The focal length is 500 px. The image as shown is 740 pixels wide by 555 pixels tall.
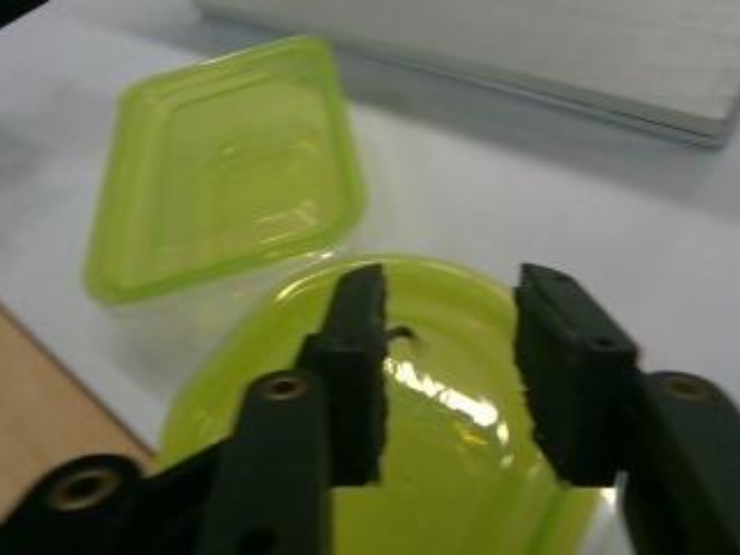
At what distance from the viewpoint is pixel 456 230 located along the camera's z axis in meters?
0.231

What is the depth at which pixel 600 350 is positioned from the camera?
6.9 centimetres

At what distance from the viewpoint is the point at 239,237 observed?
0.852ft

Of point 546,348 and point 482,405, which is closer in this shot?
point 546,348

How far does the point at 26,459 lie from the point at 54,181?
7.07 inches

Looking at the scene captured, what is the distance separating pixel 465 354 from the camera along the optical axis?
0.628 feet

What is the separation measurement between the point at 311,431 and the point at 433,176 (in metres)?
0.209

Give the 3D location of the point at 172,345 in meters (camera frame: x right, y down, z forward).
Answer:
(-0.088, 0.031, 0.233)

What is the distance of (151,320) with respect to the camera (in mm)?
245

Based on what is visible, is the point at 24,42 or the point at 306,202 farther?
the point at 24,42

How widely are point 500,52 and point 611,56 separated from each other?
59 millimetres

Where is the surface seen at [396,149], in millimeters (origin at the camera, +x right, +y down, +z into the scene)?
(15, -70, 273)

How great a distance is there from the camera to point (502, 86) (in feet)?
0.905

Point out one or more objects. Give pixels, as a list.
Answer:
- bowl (267,357)

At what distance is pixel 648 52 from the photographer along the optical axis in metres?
0.250

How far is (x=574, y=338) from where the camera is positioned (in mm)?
73

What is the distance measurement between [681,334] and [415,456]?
108 millimetres

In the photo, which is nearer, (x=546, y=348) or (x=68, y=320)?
(x=546, y=348)
